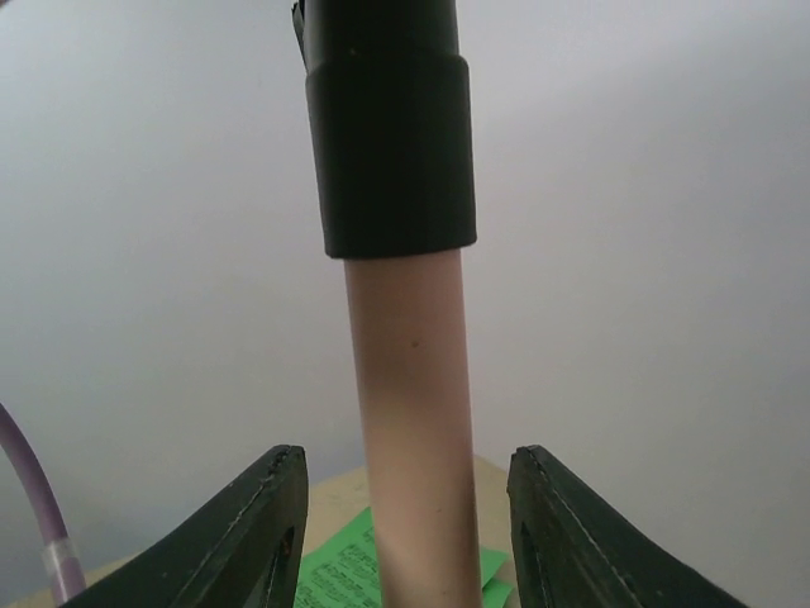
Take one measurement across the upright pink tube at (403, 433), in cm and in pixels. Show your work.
Real size ≈ 1.8 cm
Endpoints: (363, 436), (471, 429)
Size in pixels = √((471 − 363)² + (436 − 429)²) = 108 px
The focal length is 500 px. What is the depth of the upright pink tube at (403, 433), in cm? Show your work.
Depth = focal length × real size / size in pixels = 500 × 1.8 / 108 = 8.3 cm
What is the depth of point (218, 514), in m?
0.065
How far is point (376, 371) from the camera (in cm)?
7.7
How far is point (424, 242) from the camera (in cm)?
7.1
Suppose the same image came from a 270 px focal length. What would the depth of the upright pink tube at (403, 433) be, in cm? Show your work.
Depth = focal length × real size / size in pixels = 270 × 1.8 / 108 = 4.5 cm
